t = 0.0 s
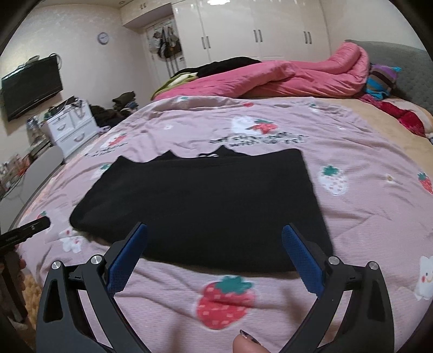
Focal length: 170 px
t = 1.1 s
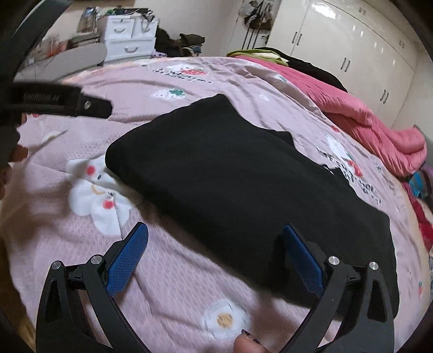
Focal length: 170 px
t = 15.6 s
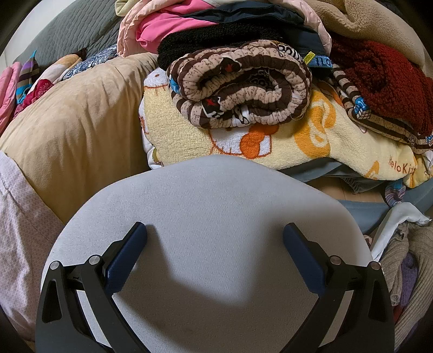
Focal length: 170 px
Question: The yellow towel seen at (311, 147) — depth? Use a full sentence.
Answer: Seen from the camera, the yellow towel seen at (311, 147) lies at a depth of 187 mm.

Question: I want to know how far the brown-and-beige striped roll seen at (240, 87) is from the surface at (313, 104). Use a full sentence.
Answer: The direct distance between the brown-and-beige striped roll seen at (240, 87) and the surface at (313, 104) works out to 110 mm.

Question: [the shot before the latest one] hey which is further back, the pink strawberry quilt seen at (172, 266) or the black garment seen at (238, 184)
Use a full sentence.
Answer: Of the pair the pink strawberry quilt seen at (172, 266) and the black garment seen at (238, 184), the one farther out is the black garment.

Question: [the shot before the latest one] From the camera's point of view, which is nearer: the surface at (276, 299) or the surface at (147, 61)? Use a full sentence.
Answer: Comparing how far the surface at (276, 299) and the surface at (147, 61) are from the camera, the nearer is the surface at (276, 299).

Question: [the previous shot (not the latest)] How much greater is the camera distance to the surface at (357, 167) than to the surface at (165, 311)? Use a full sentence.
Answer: The front-to-back separation from the surface at (165, 311) back to the surface at (357, 167) is 266 mm.

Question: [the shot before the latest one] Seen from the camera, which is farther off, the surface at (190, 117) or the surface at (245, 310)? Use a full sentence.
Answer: Of the two, the surface at (190, 117) and the surface at (245, 310), the farther is the surface at (190, 117).

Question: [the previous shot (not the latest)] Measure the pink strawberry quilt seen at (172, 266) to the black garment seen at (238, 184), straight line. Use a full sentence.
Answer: The pink strawberry quilt seen at (172, 266) and the black garment seen at (238, 184) are 89 mm apart.

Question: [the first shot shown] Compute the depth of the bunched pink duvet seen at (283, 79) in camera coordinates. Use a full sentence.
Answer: Seen from the camera, the bunched pink duvet seen at (283, 79) lies at a depth of 799 mm.

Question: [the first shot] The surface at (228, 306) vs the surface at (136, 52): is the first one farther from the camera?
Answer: No

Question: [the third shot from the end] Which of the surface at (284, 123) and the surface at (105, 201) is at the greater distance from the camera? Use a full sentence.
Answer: Of the surface at (284, 123) and the surface at (105, 201), the more remote from the camera is the surface at (284, 123).

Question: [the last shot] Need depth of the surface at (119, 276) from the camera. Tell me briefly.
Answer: The surface at (119, 276) sits 62 mm from the camera.

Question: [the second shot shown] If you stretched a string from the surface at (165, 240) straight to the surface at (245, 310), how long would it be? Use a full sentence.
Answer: The 3D distance between the surface at (165, 240) and the surface at (245, 310) comes to 82 mm.

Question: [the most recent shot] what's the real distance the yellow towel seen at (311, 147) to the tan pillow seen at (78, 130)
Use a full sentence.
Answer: The distance separating the yellow towel seen at (311, 147) and the tan pillow seen at (78, 130) is roughly 331 mm.

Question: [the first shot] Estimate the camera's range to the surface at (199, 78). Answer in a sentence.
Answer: The camera's distance to the surface at (199, 78) comes out to 1012 mm.

